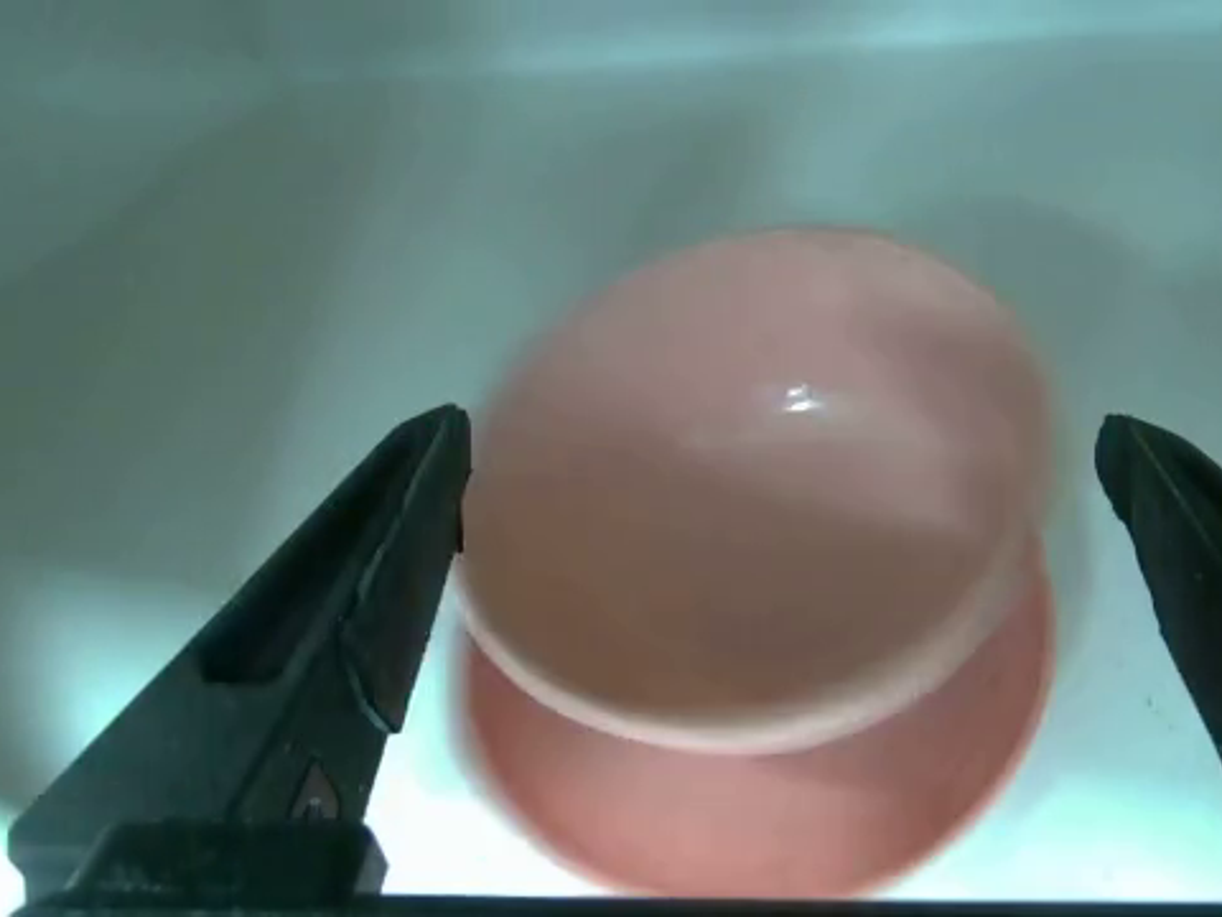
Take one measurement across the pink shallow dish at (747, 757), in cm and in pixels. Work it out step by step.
Physical size ≈ 14.6 cm
Opposite edges: (496, 788), (1037, 723)
Size in pixels = √((1037 - 496)² + (788 - 723)²) = 545 px
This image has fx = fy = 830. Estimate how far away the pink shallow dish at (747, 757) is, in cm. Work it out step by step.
Depth = focal length · physical size / size in pixels = 830 · 14.6 / 545 = 22.2 cm
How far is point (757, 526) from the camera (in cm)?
24.8
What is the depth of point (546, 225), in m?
0.422
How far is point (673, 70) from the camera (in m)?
0.485
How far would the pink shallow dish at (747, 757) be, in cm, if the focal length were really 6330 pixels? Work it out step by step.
Depth = focal length · physical size / size in pixels = 6330 · 14.6 / 545 = 169.6 cm
